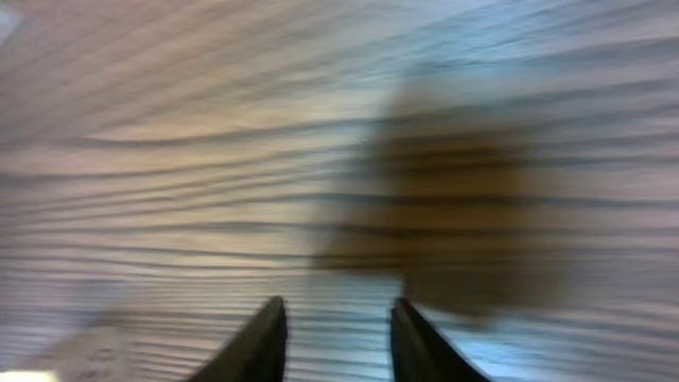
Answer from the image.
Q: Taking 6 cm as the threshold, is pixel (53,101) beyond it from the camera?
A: Yes.
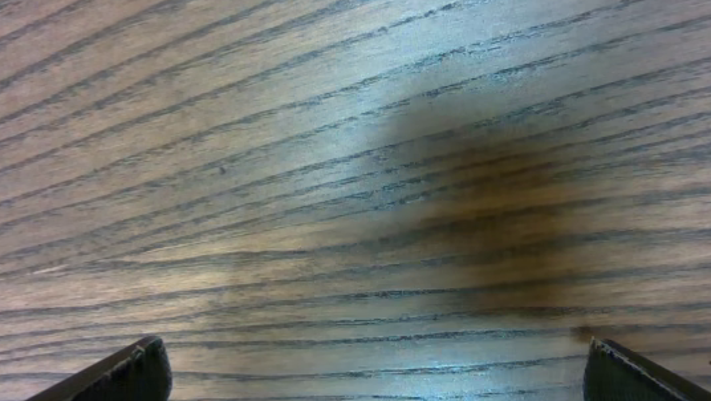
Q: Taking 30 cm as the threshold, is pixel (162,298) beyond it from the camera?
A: No.
